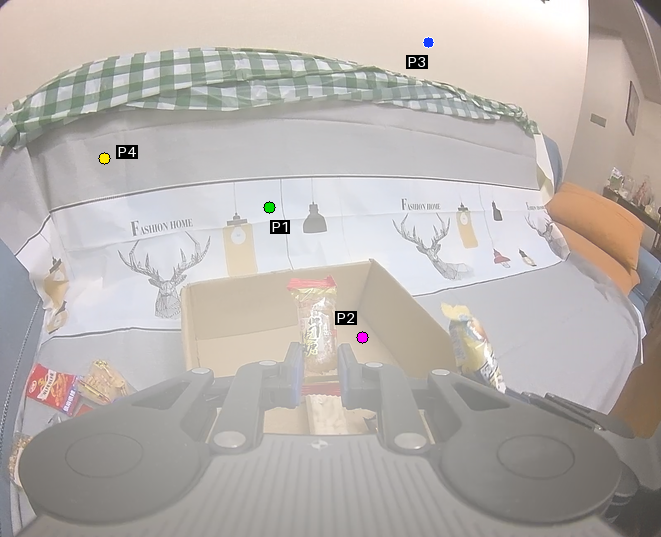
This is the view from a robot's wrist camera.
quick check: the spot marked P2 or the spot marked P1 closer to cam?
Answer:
The spot marked P2.
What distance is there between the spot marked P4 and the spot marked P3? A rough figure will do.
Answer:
Roughly 37 inches.
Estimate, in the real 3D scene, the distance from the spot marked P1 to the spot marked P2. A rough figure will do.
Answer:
Roughly 13 inches.
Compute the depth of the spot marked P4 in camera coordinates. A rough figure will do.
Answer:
Roughly 17 inches.
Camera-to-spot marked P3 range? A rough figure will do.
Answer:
Roughly 28 inches.
